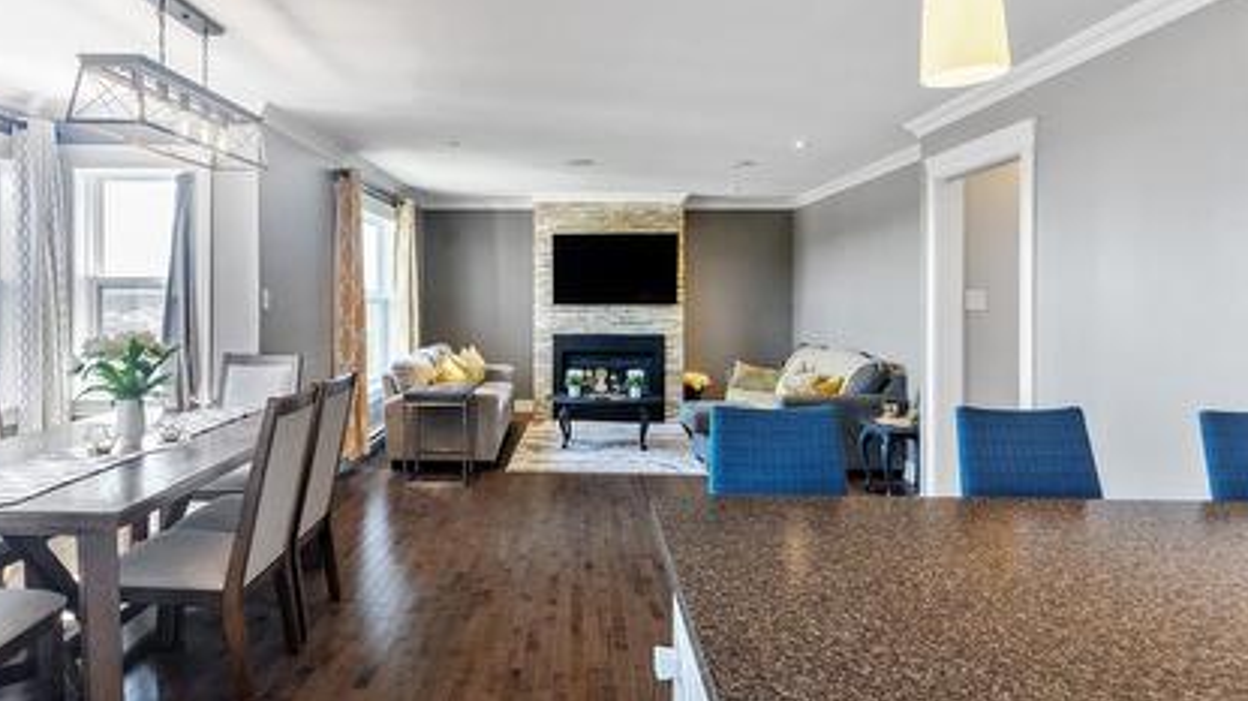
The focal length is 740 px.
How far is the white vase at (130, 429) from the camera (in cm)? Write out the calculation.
Opposite edges: (129, 398), (132, 452)
Physical size ≈ 21.5 cm
Apparent size = √((132 - 129)² + (452 - 398)²) = 54 px
Depth = focal length × physical size / apparent size = 740 × 21.5 / 54 = 294.6 cm
